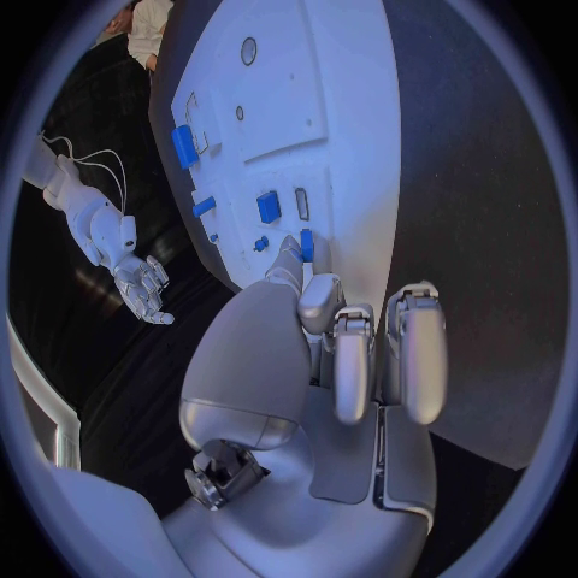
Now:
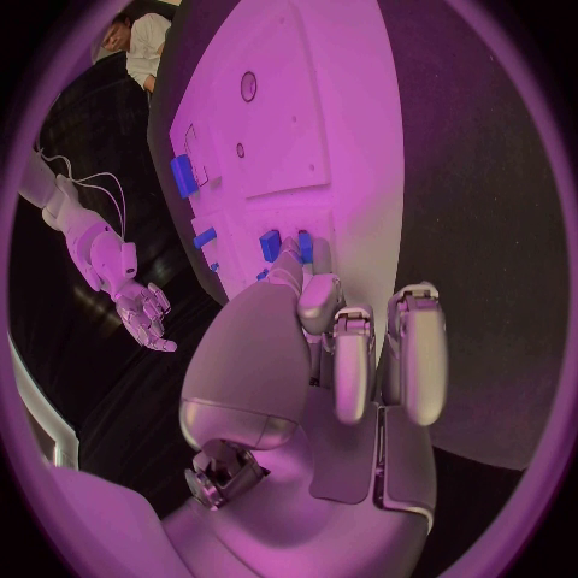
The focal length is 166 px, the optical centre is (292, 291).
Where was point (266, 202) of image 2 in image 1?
[265, 165]
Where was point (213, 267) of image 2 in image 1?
[212, 239]
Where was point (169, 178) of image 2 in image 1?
[170, 153]
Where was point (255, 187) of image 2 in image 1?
[254, 148]
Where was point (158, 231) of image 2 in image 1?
[159, 210]
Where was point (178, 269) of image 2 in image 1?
[179, 248]
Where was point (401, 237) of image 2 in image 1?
[400, 193]
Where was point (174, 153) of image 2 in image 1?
[175, 124]
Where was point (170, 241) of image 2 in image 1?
[171, 220]
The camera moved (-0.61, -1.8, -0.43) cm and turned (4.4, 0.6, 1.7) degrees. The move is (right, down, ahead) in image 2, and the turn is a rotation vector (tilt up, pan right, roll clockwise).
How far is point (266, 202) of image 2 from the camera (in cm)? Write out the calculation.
Same point in image 1: (265, 165)
Lens distortion: too large to triangulate
Estimated depth ≈ 16.5 cm
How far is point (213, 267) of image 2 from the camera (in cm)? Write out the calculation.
Same point in image 1: (212, 239)
Lens distortion: too large to triangulate
Estimated depth ≈ 31.7 cm
